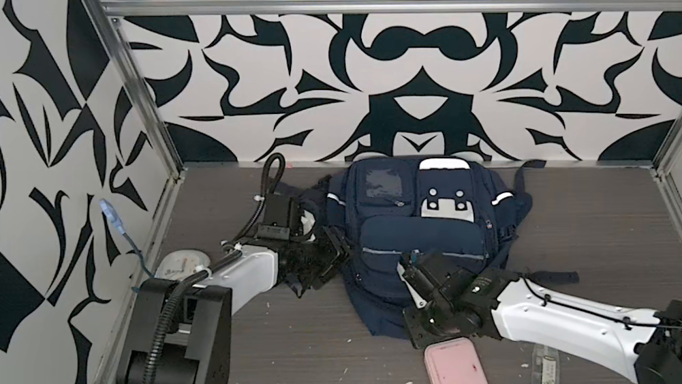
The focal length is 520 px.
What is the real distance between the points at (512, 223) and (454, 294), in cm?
41.9
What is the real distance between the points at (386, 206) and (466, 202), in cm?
17.2
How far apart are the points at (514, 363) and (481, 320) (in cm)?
32.6
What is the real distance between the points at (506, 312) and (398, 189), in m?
0.564
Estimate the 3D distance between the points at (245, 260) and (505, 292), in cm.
32.8
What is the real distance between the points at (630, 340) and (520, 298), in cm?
13.6
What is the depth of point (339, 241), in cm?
89.7
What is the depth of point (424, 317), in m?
0.779
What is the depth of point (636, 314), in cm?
52.4
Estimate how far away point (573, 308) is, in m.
0.564
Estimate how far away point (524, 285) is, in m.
0.624
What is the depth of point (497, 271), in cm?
66.6
